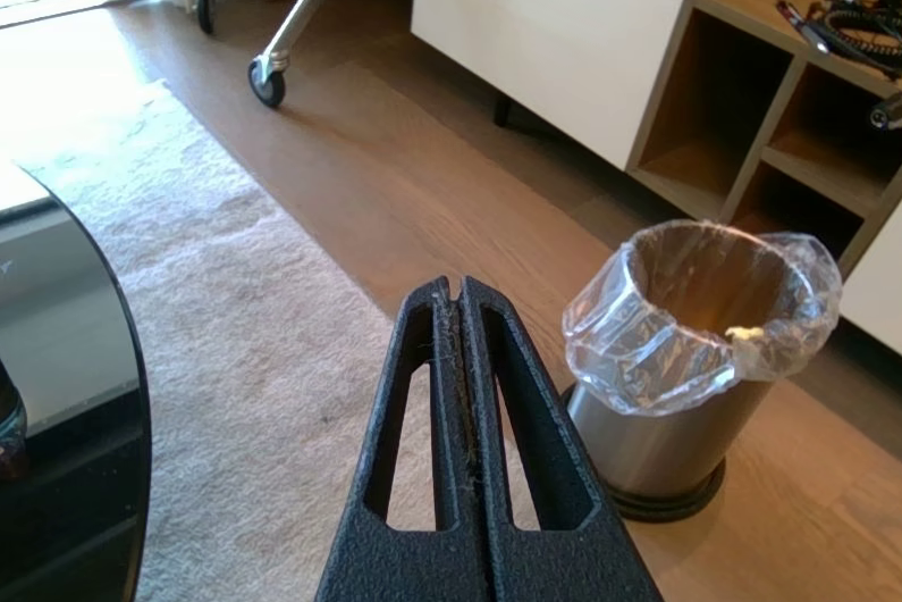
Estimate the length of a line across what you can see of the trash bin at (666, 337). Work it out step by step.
Physical span: about 21.3 cm
Opposite edges: (590, 282), (757, 404)
Apparent span = sqrt((757 - 590)^2 + (404 - 282)^2) = 207 px
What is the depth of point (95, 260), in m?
0.503
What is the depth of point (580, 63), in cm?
122.8
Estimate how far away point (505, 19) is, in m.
1.328
